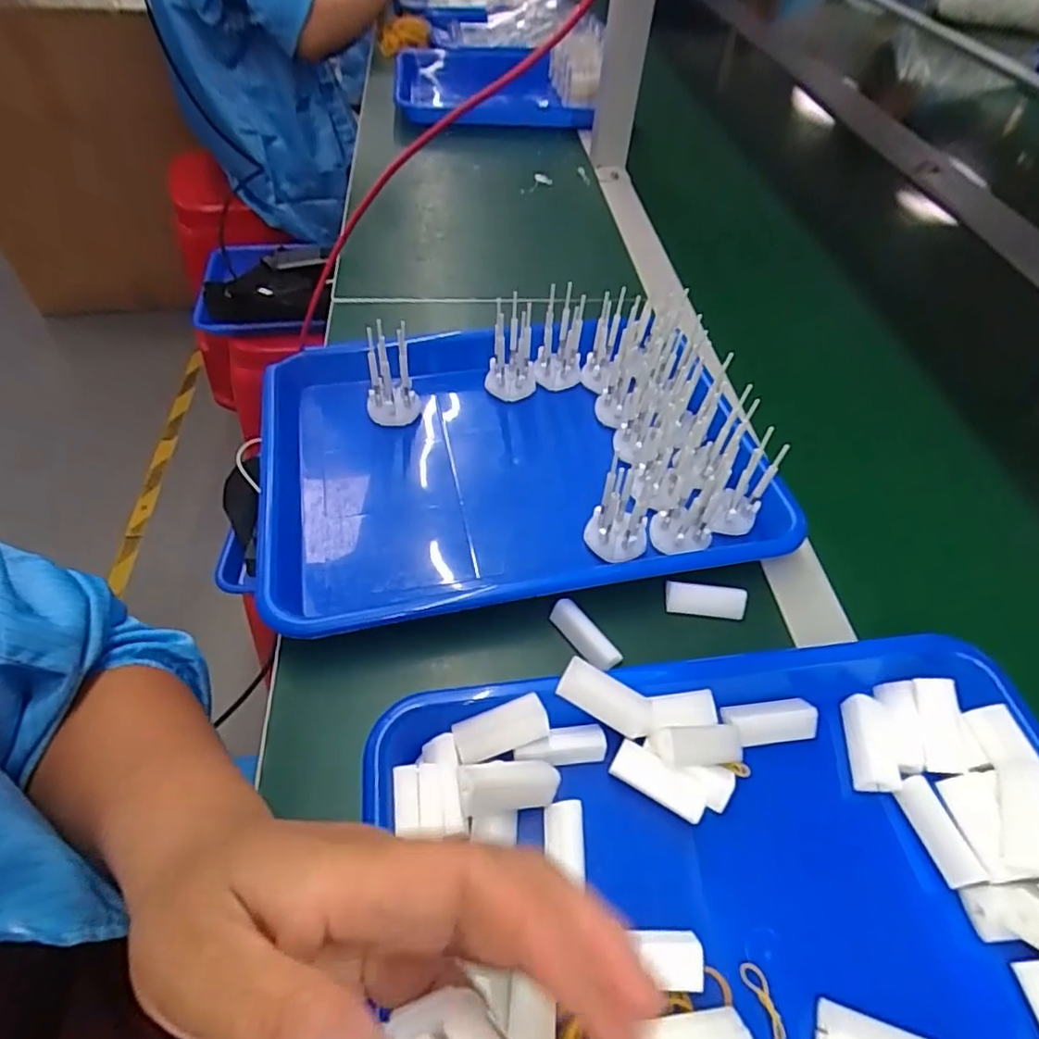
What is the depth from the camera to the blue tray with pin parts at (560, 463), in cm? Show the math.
Edge pixels: (257, 541), (787, 446)
Real size parallel to the image plane ≈ 36.3 cm
Size in the image = sqrt((787 - 257)^2 + (541 - 446)^2) = 538 px
Focal length ≈ 610 px
Depth = focal length * real size / size in the image = 610 * 36.3 / 538 = 41.2 cm
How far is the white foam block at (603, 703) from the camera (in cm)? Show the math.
Edge pixels: (563, 672), (652, 728)
Real size parallel to the image plane ≈ 5.2 cm
Size in the image = sqrt((652 - 563)^2 + (728 - 672)^2) = 105 px
Depth = focal length * real size / size in the image = 610 * 5.2 / 105 = 30.2 cm
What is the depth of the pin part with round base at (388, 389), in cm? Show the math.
Edge pixels: (379, 320), (379, 425)
Real size parallel to the image plane ≈ 7.5 cm
Size in the image = 425 - 320 = 105 px
Depth = focal length * real size / size in the image = 610 * 7.5 / 105 = 43.6 cm
